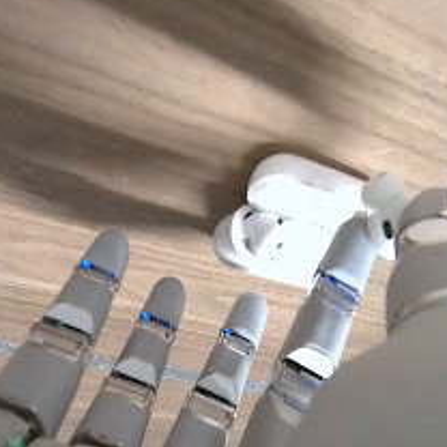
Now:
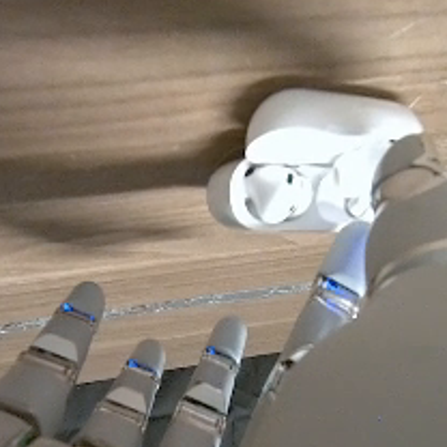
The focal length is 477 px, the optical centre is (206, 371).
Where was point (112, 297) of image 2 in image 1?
hidden
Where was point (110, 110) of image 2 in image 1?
[166, 128]
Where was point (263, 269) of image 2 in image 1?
hidden
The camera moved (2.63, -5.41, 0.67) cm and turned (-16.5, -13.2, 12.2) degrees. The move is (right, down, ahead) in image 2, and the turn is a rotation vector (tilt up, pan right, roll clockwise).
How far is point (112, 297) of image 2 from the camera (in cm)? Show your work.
In image 1: hidden, so can't triangulate
Depth by eye ≈ 28.2 cm
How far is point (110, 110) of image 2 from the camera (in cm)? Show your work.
In image 1: (166, 128)
Lens distortion: small, but non-square pixels can throw off triangulation
Depth by eye ≈ 13.0 cm
